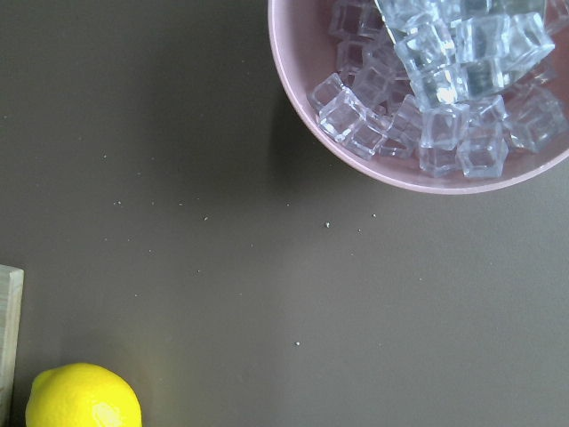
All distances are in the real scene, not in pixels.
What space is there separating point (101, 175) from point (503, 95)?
0.309 m

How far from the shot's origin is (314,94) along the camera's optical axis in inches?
10.86

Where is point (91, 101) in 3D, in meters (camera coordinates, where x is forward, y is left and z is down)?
(0.340, 0.161, -0.091)

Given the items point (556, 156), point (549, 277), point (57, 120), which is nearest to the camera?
point (556, 156)

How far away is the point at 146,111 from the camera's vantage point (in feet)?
1.107

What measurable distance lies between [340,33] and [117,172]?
8.22 inches

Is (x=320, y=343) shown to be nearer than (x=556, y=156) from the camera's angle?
No

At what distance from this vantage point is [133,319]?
35.0cm

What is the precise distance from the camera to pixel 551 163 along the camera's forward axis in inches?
8.75

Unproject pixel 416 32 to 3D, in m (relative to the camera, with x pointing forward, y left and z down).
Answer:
(0.232, -0.074, -0.101)

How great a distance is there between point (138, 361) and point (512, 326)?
0.311 m

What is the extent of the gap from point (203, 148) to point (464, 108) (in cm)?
19.7

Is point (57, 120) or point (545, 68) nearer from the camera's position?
point (545, 68)

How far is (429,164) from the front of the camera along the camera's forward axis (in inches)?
10.57

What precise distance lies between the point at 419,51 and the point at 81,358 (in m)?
0.356

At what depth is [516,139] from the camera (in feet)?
0.810

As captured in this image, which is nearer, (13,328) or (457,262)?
(457,262)

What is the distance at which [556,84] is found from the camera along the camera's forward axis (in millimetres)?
266

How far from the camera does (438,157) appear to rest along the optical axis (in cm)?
26.1

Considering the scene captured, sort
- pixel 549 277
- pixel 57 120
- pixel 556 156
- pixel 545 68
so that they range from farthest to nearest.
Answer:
pixel 57 120, pixel 549 277, pixel 545 68, pixel 556 156

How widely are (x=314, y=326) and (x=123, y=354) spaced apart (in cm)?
16.6

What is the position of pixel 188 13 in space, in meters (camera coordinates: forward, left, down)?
(0.330, 0.078, -0.159)

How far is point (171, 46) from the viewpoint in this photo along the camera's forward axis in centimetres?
33.3
